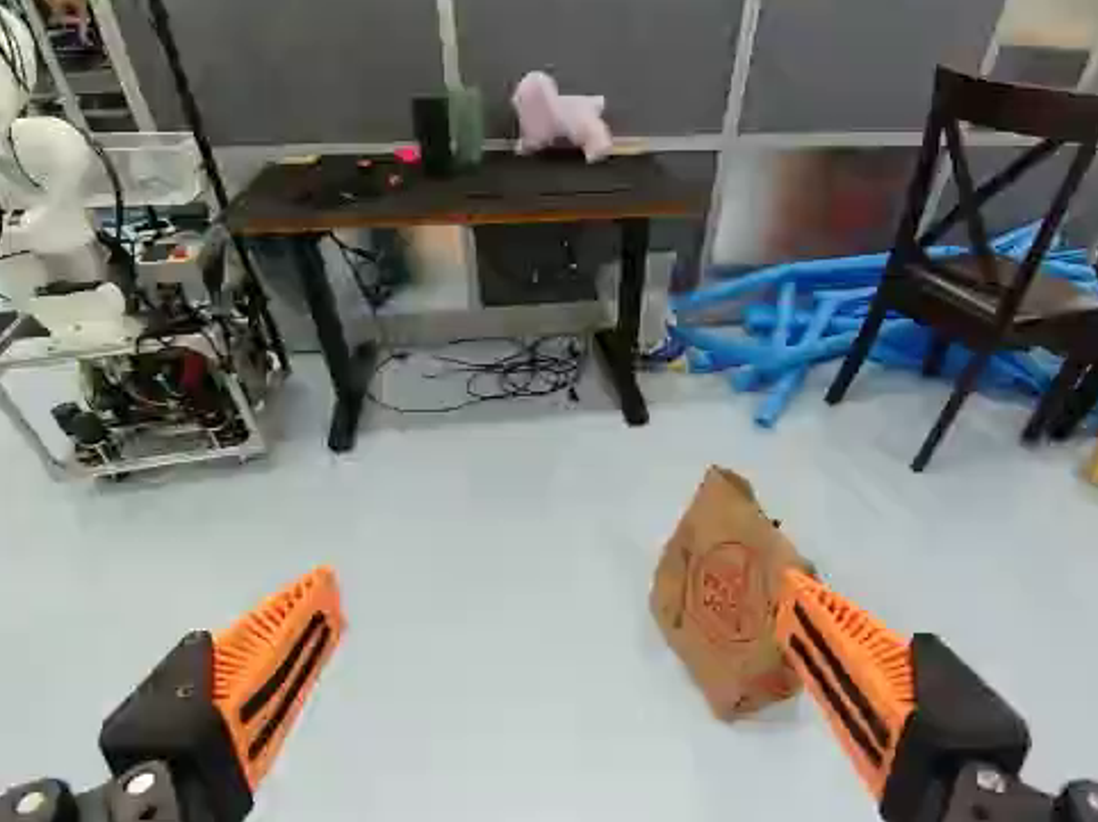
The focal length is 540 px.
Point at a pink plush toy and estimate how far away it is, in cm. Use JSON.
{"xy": [561, 110], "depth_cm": 152.0}
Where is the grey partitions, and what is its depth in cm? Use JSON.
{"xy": [597, 17], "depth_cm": 152.0}
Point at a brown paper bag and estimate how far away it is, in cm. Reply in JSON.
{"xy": [723, 595], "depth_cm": 101.2}
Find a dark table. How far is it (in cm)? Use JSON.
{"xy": [474, 199], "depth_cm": 128.0}
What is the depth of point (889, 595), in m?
1.219
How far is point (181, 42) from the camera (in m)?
1.449
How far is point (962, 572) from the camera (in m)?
1.269
